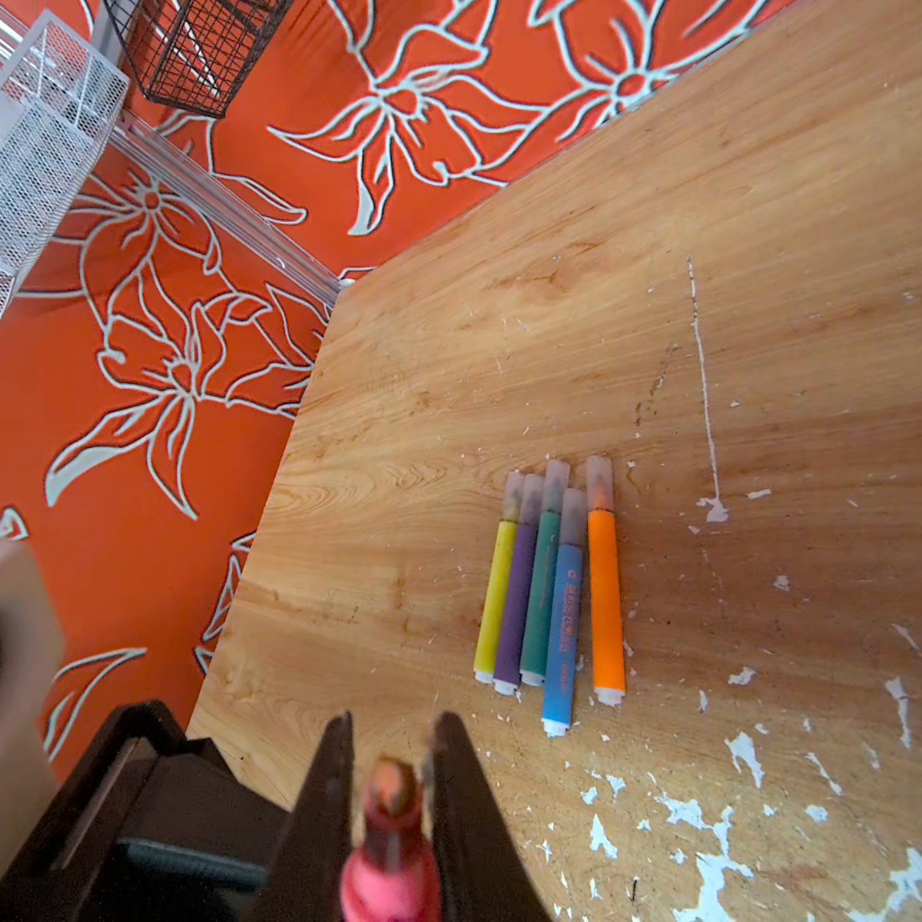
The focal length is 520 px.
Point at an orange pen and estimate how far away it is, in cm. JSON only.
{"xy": [608, 677], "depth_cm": 26.8}
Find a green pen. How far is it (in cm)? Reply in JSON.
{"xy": [558, 472], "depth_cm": 35.0}
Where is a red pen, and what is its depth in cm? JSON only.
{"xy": [389, 878], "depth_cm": 6.0}
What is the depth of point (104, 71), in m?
0.549
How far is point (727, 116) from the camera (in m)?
0.378
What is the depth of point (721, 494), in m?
0.275
